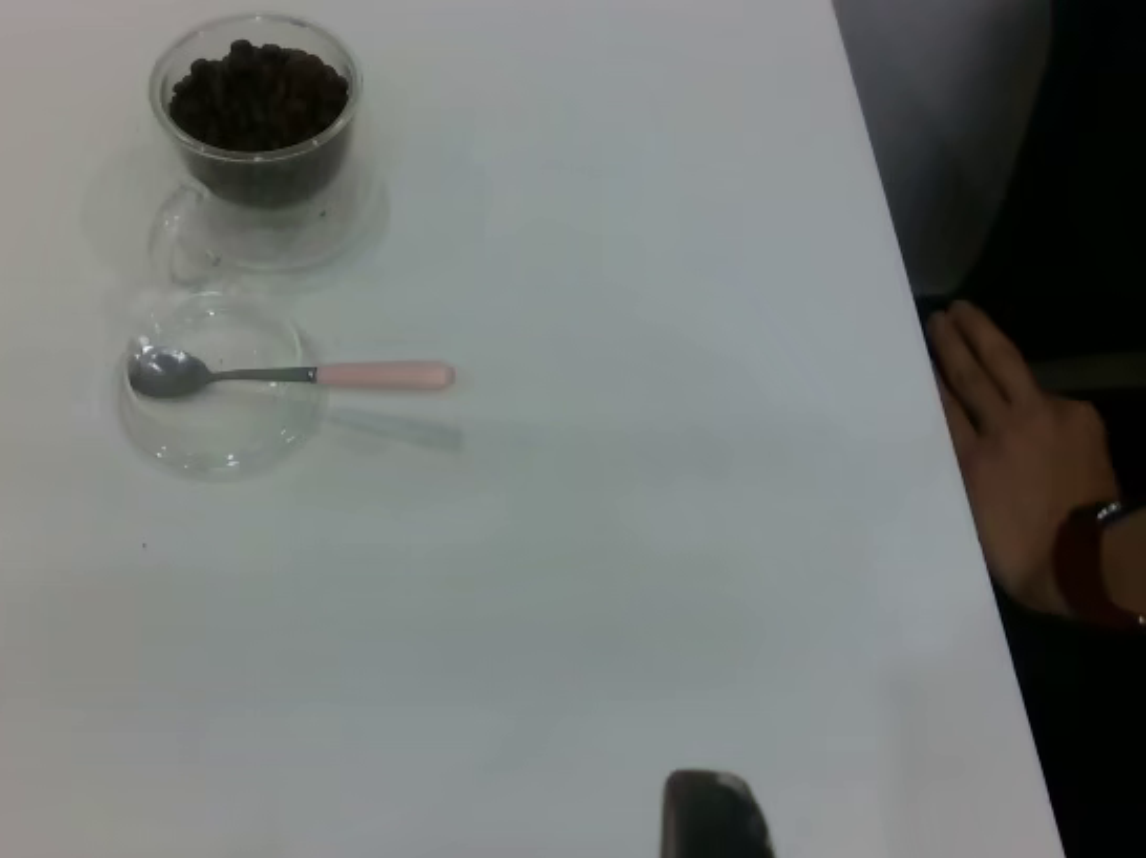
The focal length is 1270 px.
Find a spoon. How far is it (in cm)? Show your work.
Pixel: (164, 374)
Opposite edges: (129, 372), (452, 372)
Apparent size = 452 - 129 = 323 px
Physical size: about 13.6 cm
Distance = focal length * physical size / apparent size = 1270 * 13.6 / 323 = 53.5 cm
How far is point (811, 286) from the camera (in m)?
0.582
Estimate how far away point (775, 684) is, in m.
0.490
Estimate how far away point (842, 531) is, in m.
0.523
